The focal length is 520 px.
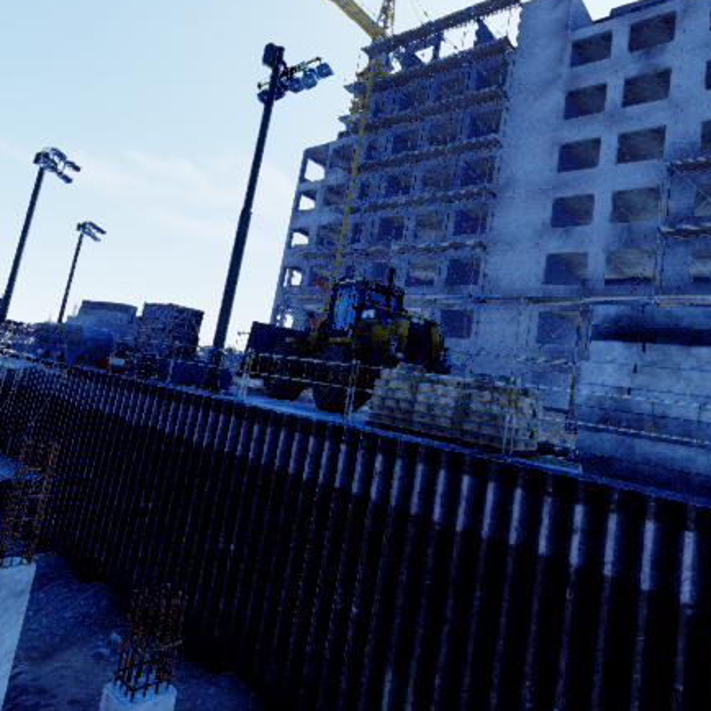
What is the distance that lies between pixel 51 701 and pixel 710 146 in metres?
41.2

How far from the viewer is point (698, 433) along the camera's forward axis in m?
7.26

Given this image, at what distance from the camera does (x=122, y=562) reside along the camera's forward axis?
16474 mm

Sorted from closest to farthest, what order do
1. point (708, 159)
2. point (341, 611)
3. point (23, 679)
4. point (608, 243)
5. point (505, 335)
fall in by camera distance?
1. point (341, 611)
2. point (23, 679)
3. point (708, 159)
4. point (608, 243)
5. point (505, 335)

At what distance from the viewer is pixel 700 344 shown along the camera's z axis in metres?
7.90

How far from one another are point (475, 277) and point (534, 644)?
3769cm

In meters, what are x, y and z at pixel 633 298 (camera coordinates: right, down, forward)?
(15.83, -3.24, 27.90)

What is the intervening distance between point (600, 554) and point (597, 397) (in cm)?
242

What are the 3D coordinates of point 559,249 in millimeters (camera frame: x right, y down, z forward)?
(13709, -7113, 33227)

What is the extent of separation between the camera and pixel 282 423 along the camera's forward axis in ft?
41.4

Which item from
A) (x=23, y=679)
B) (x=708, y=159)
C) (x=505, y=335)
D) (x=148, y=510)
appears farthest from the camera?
(x=505, y=335)

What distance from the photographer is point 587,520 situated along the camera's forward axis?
7615 mm

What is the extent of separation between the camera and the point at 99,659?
541 inches

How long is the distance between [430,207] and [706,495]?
37.3 metres

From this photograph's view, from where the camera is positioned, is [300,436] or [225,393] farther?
[225,393]

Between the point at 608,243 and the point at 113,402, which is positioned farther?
the point at 608,243

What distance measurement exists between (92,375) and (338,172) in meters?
33.2

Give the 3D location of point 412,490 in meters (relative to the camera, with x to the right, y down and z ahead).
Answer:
(1.12, 2.50, 9.97)

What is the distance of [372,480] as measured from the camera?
10.6m

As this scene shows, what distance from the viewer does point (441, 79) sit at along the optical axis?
4285cm

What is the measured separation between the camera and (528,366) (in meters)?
33.6

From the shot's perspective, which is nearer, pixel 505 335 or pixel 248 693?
pixel 248 693

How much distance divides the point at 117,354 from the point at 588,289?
2619cm
